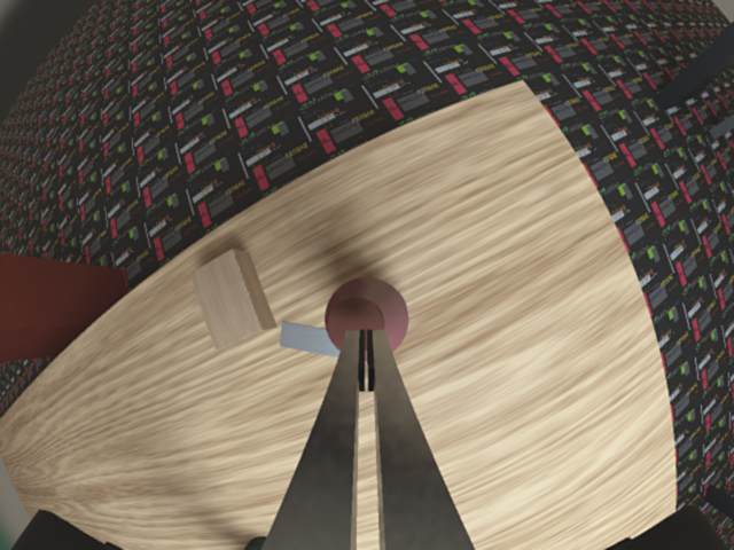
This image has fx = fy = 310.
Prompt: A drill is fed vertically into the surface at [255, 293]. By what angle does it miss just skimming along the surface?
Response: 1 degree

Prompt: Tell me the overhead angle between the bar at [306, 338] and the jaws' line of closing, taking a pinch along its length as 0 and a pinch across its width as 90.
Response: 8 degrees

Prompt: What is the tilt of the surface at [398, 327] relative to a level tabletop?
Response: 61 degrees

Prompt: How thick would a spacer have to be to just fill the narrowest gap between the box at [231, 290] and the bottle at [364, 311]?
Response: 8.1 cm

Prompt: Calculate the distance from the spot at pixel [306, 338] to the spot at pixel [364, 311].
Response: 17.0 cm

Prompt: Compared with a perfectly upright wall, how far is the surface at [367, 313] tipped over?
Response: 90 degrees

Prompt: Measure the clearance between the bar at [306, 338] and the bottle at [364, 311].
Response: 0.4 cm

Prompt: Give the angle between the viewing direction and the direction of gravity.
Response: 8 degrees

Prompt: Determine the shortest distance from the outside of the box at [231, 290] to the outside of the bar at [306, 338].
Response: 0.5 cm

